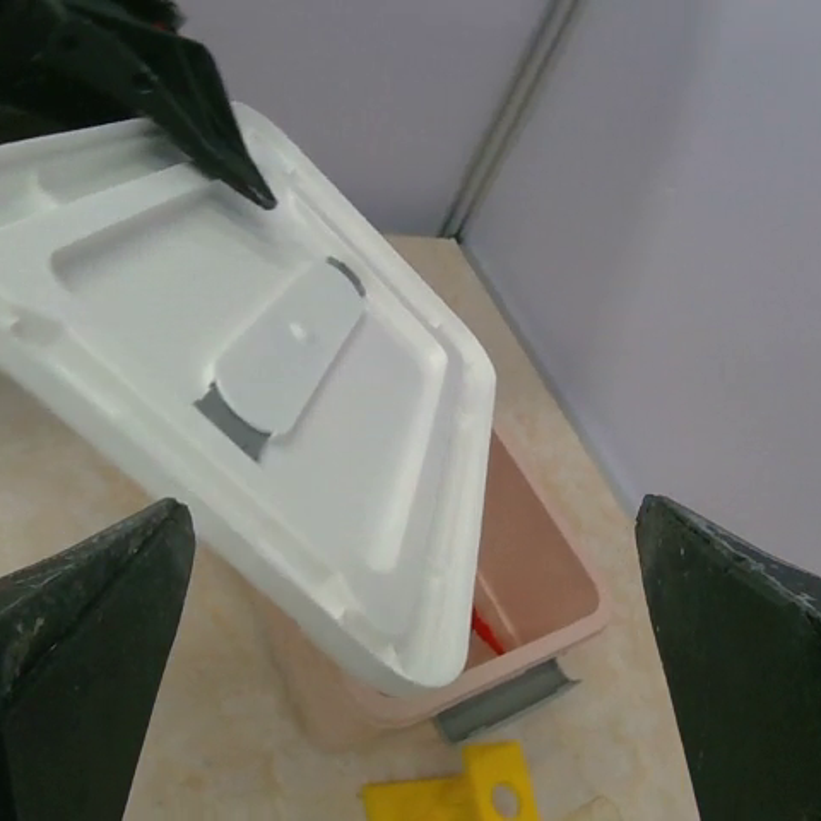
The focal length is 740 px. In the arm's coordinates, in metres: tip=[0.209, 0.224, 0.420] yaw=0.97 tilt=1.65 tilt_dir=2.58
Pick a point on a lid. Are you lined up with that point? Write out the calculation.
Lid: at (224, 332)
Going straight down, the gripper lands: below the picture
Error right in the picture ≈ -0.047 m
Error up in the picture ≈ 0.136 m
Picture right, in the arm's axes = (cos(yaw), sin(yaw)) = (cos(0.97), sin(0.97)) = (0.565, 0.825)
Picture up, in the arm's axes = (-sin(yaw), cos(yaw)) = (-0.825, 0.565)
Move = error right · picture right + error up · picture up = -0.047 · (0.565, 0.825) + 0.136 · (-0.825, 0.565) = (-0.139, 0.038) m
Goal = tip + move = (0.209, 0.224) + (-0.139, 0.038) = (0.070, 0.262) m
Length of the move = √((-0.139)² + 0.038²) = 0.144 m
Lined up (within 0.02 m)? 0.144 ≥ 0.02, so no
